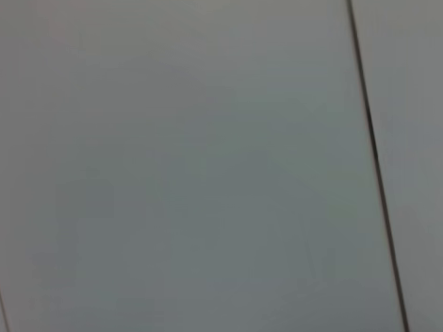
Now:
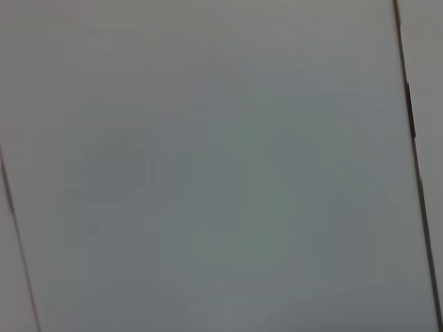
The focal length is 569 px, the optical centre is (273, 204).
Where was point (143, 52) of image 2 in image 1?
[112, 75]
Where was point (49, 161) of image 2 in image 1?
[20, 184]
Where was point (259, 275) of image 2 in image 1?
[231, 292]
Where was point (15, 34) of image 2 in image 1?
out of view
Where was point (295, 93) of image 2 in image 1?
[261, 113]
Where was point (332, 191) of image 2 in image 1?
[300, 208]
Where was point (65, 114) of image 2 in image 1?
[36, 137]
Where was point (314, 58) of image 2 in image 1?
[279, 80]
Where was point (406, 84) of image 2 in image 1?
[367, 103]
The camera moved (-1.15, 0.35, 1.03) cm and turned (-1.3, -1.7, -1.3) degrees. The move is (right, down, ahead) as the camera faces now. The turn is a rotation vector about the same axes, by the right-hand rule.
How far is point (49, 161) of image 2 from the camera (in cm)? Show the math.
Same point in image 1: (20, 184)
Lens distortion: small
With the camera's turn undone = (20, 184) rotated by (1.3, 1.7, 1.3) degrees = (40, 166)
Parallax in x = 40 - 49 = -9 px, too small to triangulate
Depth by eye ≈ 55.4 cm
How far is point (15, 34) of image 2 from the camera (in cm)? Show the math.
Same point in image 1: out of view, so can't triangulate
Depth by eye ≈ 53.8 cm
